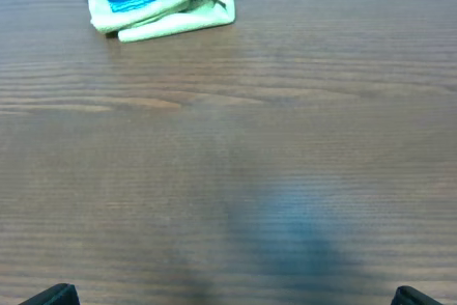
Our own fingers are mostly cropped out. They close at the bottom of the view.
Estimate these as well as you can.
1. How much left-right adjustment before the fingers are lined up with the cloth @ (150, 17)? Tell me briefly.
Something like 0.084 m to the left.
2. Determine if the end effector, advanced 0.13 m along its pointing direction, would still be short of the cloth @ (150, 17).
yes
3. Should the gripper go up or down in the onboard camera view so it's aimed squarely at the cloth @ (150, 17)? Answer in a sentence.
Shift up.
